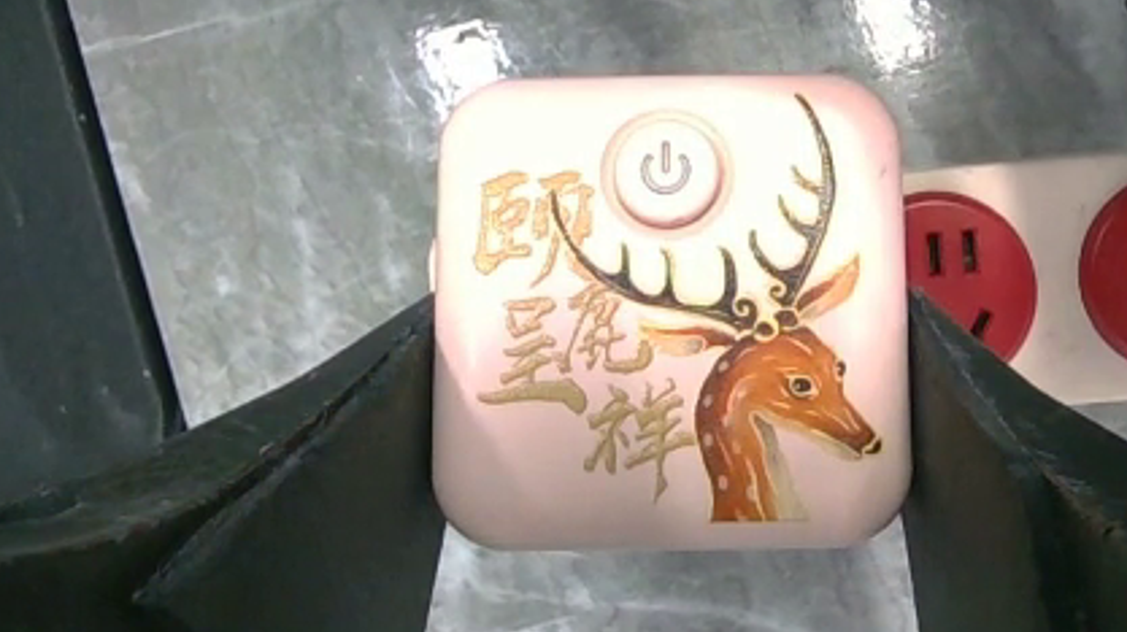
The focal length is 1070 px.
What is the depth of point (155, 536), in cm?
7.0
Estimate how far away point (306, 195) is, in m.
0.227
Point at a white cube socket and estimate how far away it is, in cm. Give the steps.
Location: (671, 290)
Edges: (436, 311), (904, 311)
Apparent size = 904 - 436 = 468 px
True size ≈ 5.5 cm
Distance = focal length · true size / apparent size = 1070 · 5.5 / 468 = 12.6 cm
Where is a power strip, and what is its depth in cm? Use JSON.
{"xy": [1049, 201], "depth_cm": 19.4}
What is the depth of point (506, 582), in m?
0.228
